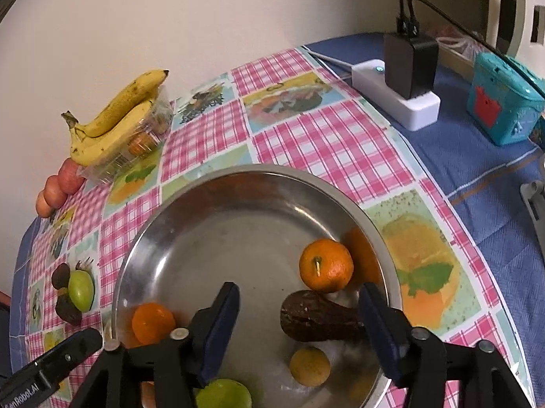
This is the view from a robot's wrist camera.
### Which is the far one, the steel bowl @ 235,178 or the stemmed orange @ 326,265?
steel bowl

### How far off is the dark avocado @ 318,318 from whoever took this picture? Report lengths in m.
0.134

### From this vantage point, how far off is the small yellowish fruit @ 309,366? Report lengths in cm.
13.0

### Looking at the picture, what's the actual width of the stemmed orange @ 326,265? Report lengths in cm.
3.6

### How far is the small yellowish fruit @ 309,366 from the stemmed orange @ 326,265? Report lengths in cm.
6.5

